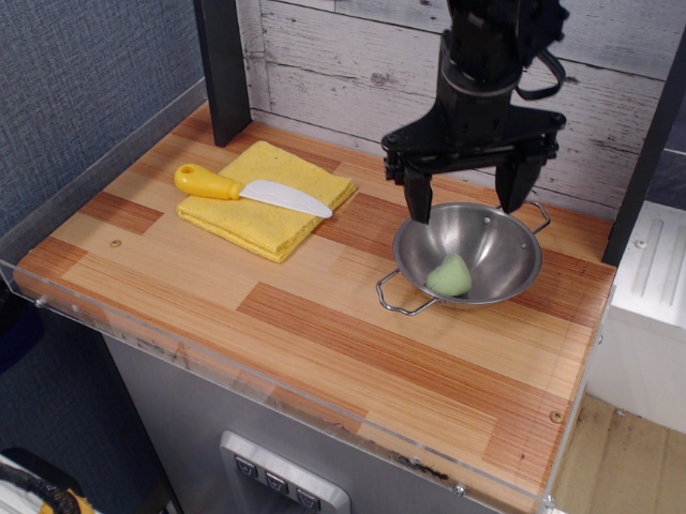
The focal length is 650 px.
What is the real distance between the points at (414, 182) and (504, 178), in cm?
6.9
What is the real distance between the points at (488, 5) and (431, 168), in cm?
10.4
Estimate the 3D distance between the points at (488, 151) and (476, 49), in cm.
8.1
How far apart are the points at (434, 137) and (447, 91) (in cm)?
2.6
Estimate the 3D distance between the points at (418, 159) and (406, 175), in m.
0.01
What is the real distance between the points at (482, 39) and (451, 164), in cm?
9.0
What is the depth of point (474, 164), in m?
0.38
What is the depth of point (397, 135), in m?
0.36
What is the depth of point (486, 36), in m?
0.30
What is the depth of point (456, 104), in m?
0.33
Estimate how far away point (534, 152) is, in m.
0.37
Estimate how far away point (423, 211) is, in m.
0.40
